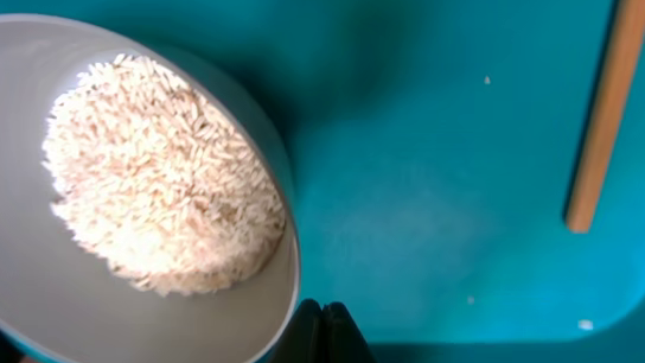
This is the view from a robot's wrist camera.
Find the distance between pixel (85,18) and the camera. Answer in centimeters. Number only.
12.8
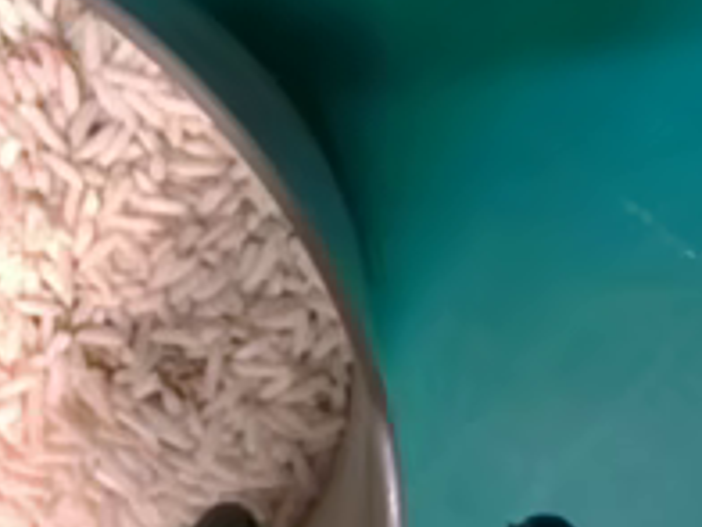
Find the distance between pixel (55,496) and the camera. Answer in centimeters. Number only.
14.5
